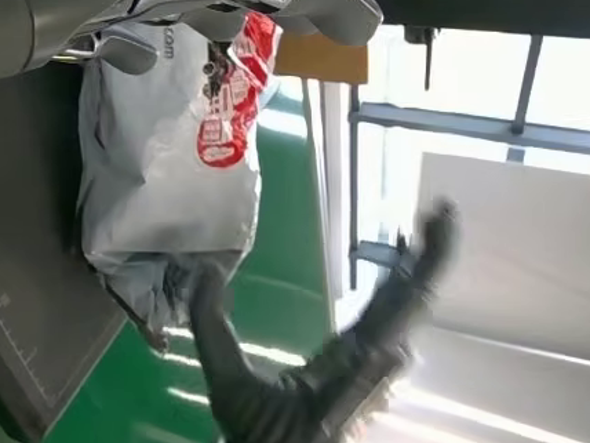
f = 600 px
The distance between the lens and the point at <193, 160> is 29.8 cm.
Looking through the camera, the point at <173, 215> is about 31.3 cm away.
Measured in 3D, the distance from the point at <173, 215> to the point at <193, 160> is 3.4 cm.
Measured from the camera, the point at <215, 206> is 32.2 cm away.
